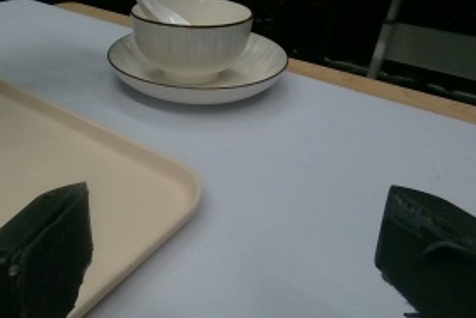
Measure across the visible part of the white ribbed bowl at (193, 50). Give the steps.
True size ≈ 10.0 cm
Edge pixels: (135, 40), (246, 40)
Size in pixels = 246 - 135 = 111 px
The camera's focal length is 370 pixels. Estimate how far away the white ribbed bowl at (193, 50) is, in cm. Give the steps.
Distance = focal length * true size / size in pixels = 370 * 10.0 / 111 = 33.3 cm
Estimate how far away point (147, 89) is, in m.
0.330
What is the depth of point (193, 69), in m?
0.331
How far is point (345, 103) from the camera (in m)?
0.365
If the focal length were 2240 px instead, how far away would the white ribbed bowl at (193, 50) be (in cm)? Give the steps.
Distance = focal length * true size / size in pixels = 2240 * 10.0 / 111 = 201.8 cm
